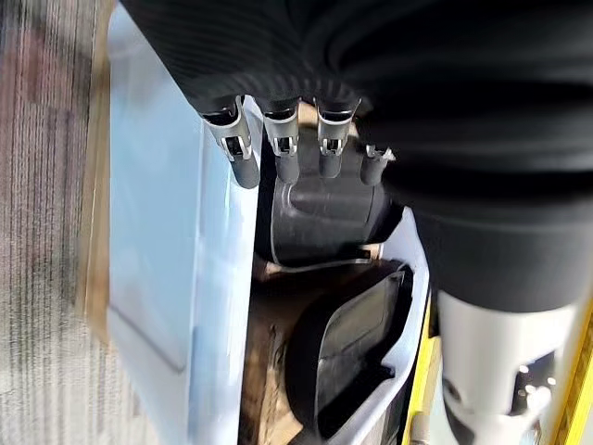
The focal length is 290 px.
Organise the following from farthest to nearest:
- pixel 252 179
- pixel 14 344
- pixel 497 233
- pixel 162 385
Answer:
pixel 14 344 → pixel 162 385 → pixel 252 179 → pixel 497 233

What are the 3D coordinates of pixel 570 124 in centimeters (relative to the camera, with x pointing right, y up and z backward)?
(3.8, 1.6, -4.1)

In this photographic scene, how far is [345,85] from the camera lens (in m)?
0.068

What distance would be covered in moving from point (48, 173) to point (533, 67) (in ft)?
2.097

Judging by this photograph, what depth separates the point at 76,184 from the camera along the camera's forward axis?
0.510m

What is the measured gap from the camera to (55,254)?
1.654 ft

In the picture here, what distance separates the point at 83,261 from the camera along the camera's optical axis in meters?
0.510

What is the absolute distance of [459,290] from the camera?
66 mm

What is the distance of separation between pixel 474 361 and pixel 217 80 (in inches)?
3.85

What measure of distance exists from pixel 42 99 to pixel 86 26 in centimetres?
14.6

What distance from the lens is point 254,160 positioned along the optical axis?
0.467 feet

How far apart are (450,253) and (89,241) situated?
550 mm

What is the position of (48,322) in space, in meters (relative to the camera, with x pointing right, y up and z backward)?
(-0.448, -0.146, -0.512)

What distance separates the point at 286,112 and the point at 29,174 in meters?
0.546

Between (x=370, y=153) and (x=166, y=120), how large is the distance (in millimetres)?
188

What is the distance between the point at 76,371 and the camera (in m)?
0.554

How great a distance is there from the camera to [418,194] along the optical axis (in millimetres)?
61

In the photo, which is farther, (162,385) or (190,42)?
(162,385)

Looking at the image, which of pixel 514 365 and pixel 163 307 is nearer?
pixel 514 365

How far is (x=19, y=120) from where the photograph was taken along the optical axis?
44.7 centimetres

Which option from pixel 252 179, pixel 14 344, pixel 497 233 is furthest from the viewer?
pixel 14 344

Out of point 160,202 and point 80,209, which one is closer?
point 160,202

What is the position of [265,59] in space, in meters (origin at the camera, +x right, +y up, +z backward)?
(-0.009, 0.041, -0.067)
